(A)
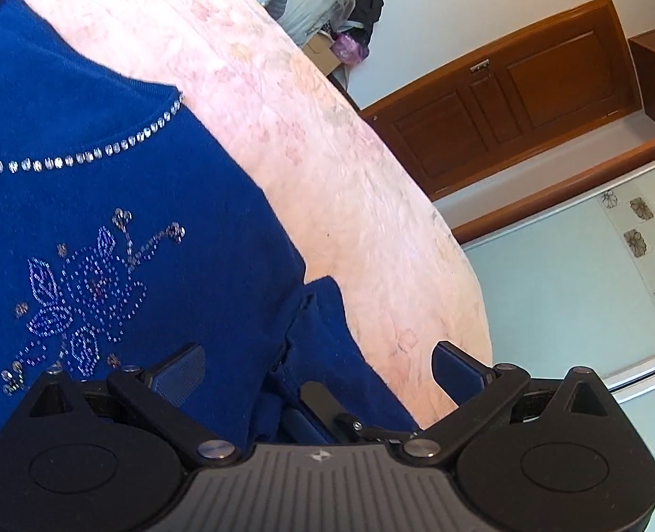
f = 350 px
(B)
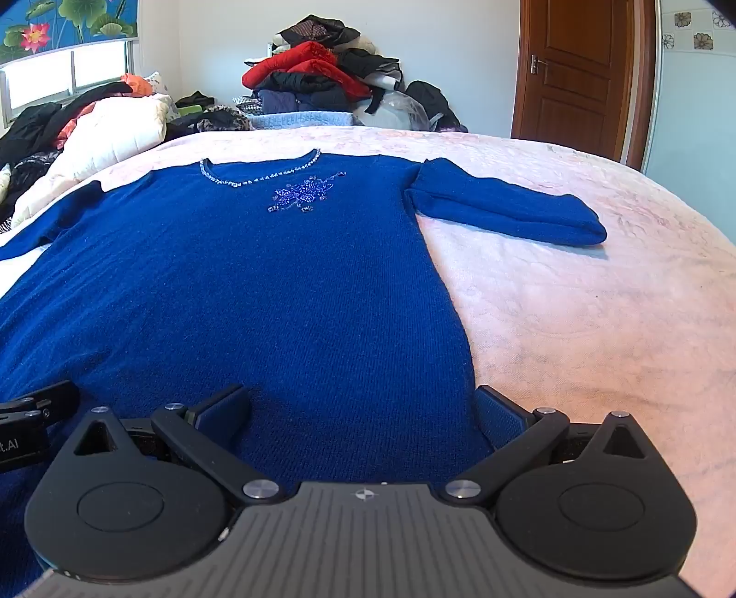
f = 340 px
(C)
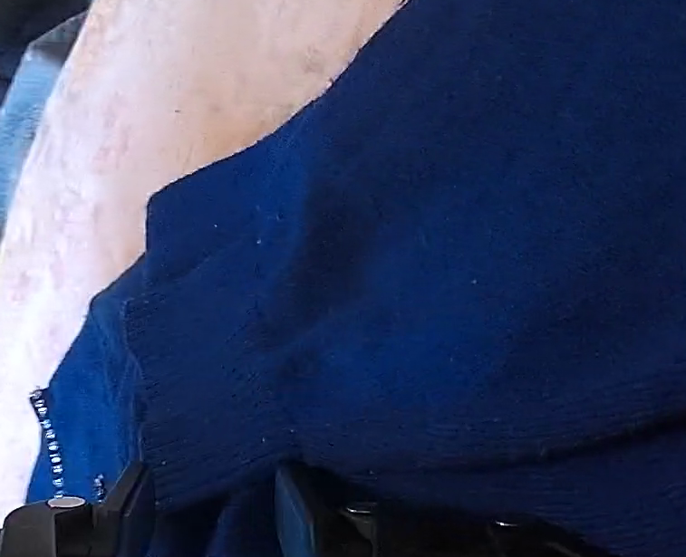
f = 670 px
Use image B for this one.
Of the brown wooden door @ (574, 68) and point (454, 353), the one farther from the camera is the brown wooden door @ (574, 68).
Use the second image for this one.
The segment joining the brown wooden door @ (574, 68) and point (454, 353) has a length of 208.0 centimetres.
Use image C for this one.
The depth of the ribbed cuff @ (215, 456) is 12.8 centimetres.
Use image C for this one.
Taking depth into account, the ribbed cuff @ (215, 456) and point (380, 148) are 7.1 centimetres apart.
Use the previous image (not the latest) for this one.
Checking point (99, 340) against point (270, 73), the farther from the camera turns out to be point (270, 73).
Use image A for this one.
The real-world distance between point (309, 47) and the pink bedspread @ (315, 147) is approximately 132.4 centimetres.
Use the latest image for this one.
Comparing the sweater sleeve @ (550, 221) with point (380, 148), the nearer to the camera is the sweater sleeve @ (550, 221).
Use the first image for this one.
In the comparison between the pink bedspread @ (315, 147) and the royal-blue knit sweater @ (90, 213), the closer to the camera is the royal-blue knit sweater.
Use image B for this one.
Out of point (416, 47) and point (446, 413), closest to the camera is point (446, 413).
